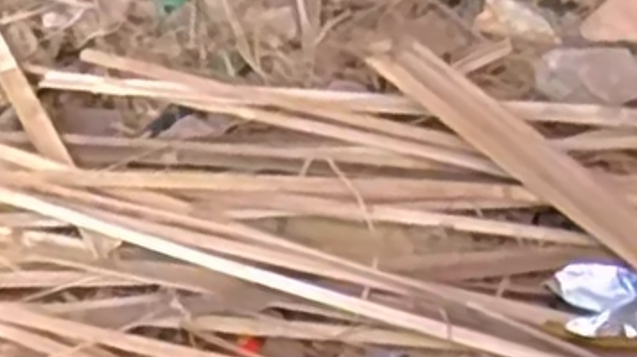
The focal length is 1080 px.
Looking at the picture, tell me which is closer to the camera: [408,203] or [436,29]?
[408,203]

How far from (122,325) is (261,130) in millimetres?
240

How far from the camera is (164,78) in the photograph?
1.070 m

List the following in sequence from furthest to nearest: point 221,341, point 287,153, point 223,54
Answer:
point 223,54, point 287,153, point 221,341

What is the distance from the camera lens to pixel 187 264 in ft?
2.906

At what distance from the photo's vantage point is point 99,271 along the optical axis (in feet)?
2.980

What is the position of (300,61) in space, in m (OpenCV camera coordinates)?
(-0.019, -0.120, 1.112)

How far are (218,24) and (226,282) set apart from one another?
33.2 centimetres

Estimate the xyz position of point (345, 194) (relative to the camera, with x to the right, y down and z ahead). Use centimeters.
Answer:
(2.3, 1.4, 93.2)

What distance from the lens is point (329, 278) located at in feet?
2.902

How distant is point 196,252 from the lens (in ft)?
2.937

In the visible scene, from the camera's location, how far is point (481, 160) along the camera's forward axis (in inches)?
36.62

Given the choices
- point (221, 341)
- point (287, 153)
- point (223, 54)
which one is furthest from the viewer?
point (223, 54)

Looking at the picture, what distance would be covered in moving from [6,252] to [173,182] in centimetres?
15.7

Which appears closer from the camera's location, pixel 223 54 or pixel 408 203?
pixel 408 203

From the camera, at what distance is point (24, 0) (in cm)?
114.4

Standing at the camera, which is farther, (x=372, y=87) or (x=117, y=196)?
(x=372, y=87)

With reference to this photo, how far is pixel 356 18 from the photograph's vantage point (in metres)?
1.127

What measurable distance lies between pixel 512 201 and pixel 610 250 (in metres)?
0.091

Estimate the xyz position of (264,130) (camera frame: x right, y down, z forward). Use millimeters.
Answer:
(-52, -46, 1025)

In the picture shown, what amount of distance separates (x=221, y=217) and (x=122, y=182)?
0.093 metres

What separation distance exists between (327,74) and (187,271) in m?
0.294

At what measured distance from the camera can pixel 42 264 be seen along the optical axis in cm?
91.8
